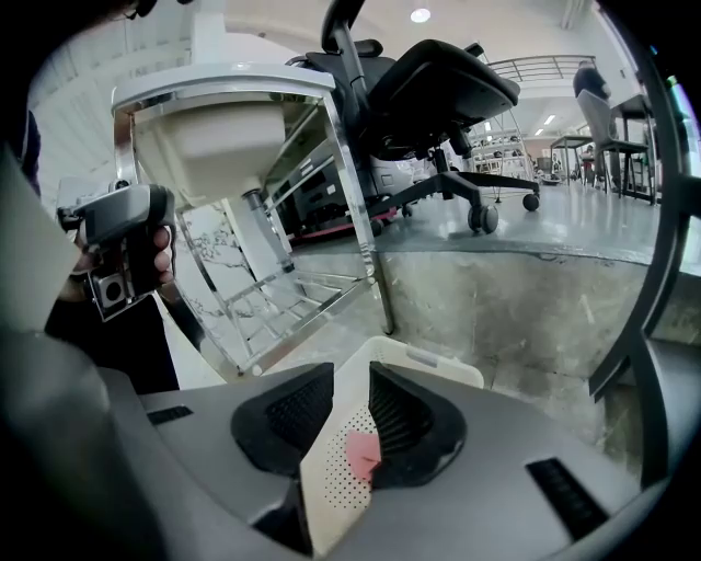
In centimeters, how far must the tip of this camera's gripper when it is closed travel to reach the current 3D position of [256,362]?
23.3

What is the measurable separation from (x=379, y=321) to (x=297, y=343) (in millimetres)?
324

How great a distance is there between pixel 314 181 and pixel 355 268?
0.586 meters

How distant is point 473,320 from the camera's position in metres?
0.333

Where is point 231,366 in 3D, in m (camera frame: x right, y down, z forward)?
(-0.215, 0.145, 0.238)

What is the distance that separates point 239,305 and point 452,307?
1171mm

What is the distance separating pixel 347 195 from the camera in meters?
0.378

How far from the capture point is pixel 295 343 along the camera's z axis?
0.302 meters

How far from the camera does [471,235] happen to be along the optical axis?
0.310m

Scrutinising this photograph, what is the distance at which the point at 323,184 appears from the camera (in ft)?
2.460

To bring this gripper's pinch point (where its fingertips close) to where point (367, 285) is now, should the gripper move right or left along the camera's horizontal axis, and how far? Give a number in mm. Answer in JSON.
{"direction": "right", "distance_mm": 46}

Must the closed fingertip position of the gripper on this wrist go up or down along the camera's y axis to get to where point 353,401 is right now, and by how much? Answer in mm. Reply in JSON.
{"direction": "down", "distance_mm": 223}

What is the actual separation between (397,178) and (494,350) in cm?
89.4

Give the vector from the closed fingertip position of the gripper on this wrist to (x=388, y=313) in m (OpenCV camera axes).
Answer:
(0.121, 0.041, 0.413)

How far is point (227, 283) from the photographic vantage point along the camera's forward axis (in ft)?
3.011

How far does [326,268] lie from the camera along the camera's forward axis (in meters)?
0.663

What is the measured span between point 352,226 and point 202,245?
90.9cm

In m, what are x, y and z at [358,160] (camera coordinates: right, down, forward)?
(0.027, -0.551, 0.632)

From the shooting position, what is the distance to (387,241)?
47.3 centimetres

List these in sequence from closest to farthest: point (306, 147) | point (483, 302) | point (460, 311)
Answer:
point (483, 302)
point (460, 311)
point (306, 147)

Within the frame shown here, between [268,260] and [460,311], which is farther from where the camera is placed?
[268,260]

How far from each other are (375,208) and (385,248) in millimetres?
224

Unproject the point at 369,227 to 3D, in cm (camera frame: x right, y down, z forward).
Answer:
(4.5, -15.2, 42.2)

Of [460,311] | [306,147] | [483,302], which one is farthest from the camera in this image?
[306,147]

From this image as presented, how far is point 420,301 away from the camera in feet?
1.396

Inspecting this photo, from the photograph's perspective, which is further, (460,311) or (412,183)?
(412,183)

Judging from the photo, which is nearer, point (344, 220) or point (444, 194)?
point (444, 194)
